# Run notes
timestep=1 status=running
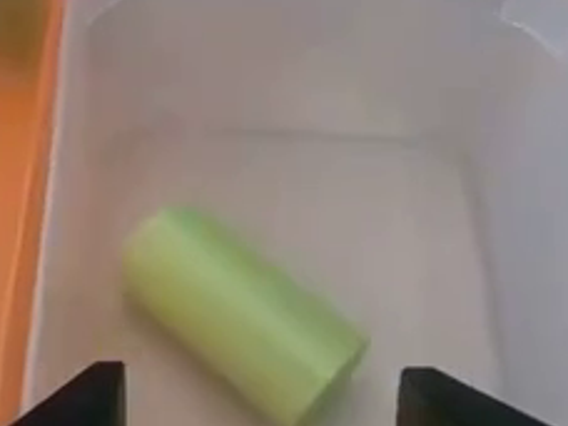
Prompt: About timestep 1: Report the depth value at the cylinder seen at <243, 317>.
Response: 0.194 m.

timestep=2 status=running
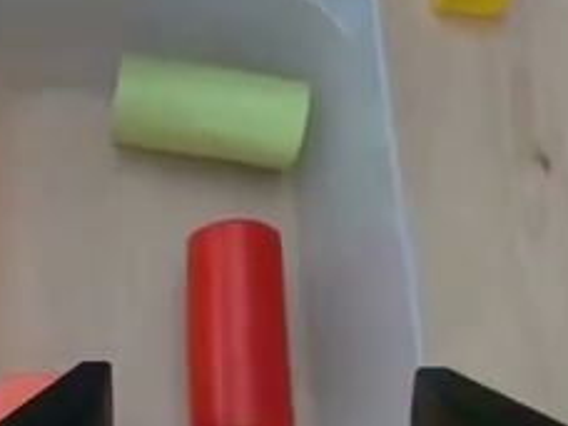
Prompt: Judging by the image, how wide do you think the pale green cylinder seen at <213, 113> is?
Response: 0.028 m.

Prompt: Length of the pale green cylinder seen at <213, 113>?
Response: 0.059 m.

